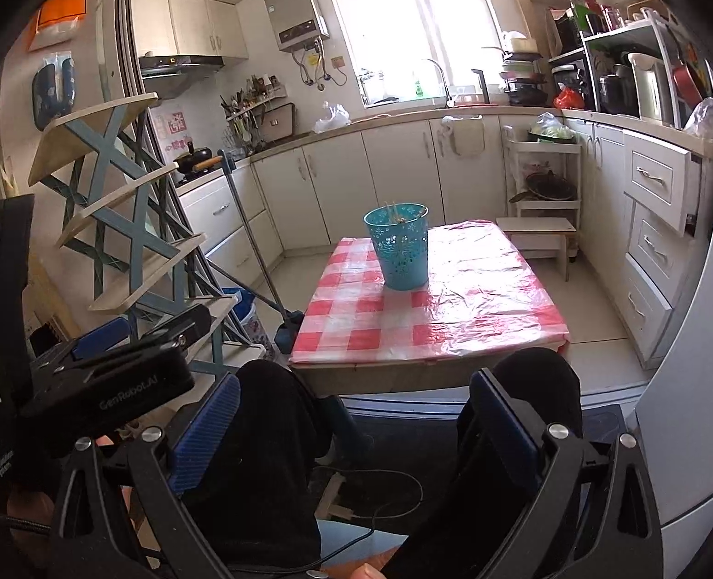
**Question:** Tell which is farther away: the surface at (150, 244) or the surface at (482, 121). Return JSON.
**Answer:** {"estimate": "surface at (482, 121)"}

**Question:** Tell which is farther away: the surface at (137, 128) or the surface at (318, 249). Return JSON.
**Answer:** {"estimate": "surface at (318, 249)"}

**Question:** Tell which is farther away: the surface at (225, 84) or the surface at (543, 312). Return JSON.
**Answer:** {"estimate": "surface at (225, 84)"}

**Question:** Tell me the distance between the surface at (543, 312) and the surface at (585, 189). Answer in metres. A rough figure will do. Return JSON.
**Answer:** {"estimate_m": 1.01}

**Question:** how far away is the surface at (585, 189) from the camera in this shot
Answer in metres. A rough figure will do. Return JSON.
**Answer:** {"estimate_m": 0.92}

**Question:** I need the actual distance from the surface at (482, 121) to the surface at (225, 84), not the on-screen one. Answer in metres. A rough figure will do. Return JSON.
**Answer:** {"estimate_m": 1.94}

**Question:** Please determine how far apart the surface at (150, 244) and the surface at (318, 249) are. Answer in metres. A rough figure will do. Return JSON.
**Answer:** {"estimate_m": 1.49}

